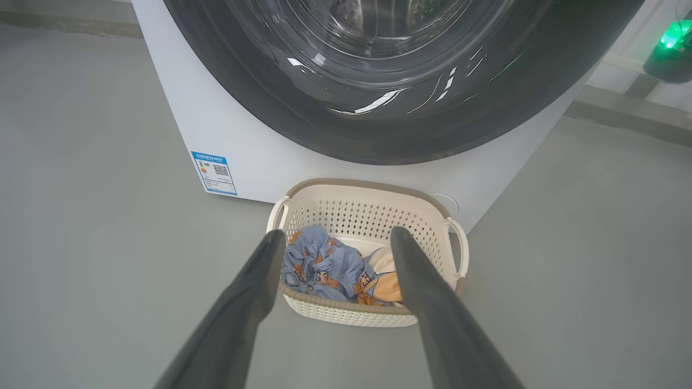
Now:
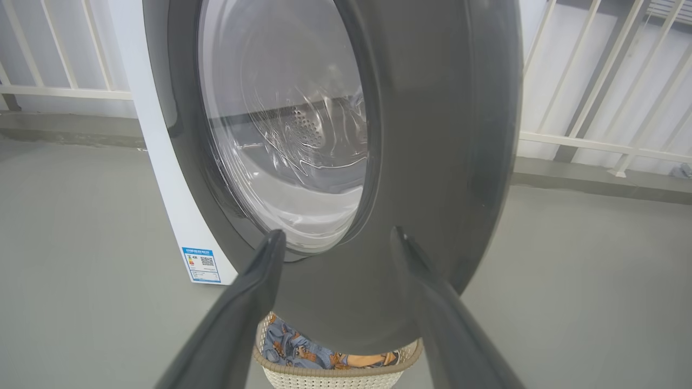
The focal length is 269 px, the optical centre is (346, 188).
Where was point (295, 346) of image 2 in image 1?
[317, 271]
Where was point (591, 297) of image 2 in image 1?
[642, 253]
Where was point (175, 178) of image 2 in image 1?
[172, 61]
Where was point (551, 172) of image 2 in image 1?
[619, 107]
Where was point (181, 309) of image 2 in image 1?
[195, 218]
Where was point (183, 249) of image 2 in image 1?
[193, 154]
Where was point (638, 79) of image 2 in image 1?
out of view
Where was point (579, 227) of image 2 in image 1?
[641, 175]
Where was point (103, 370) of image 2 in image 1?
[115, 274]
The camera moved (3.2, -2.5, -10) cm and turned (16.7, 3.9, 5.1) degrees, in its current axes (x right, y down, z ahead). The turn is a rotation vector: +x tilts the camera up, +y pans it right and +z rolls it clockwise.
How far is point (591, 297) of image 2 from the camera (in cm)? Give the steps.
Same point in image 1: (642, 253)
Lens distortion: too large to triangulate
Estimated depth ~ 71.3 cm
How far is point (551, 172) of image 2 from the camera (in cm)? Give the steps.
Same point in image 1: (619, 107)
Lens distortion: too large to triangulate
Estimated depth ~ 131.9 cm
